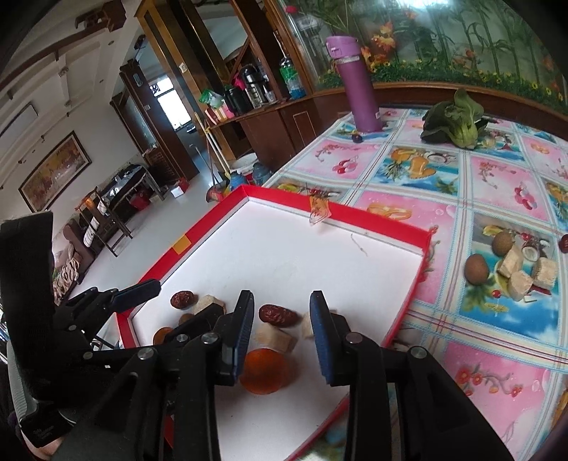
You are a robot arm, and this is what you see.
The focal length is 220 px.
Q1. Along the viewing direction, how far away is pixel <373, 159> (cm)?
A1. Pixel <373, 159> sits 31.5 cm from the camera.

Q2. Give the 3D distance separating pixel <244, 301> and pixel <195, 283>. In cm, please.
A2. From pixel <244, 301> to pixel <195, 283> it is 16.0 cm.

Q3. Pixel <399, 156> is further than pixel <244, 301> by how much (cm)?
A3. The difference in camera distance, pixel <399, 156> minus pixel <244, 301>, is 18.9 cm.

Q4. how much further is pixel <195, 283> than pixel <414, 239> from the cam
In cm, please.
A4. Along the viewing axis, pixel <195, 283> lies beyond pixel <414, 239> by 7.5 cm.

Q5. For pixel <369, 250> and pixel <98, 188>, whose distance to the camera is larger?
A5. Of pixel <369, 250> and pixel <98, 188>, the one with the larger depth is pixel <98, 188>.

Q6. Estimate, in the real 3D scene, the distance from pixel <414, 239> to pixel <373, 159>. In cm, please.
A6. The 3D distance between pixel <414, 239> and pixel <373, 159> comes to 20.0 cm.

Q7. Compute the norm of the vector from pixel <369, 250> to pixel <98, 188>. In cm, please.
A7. Measured point to point, pixel <369, 250> and pixel <98, 188> are 496.8 cm apart.

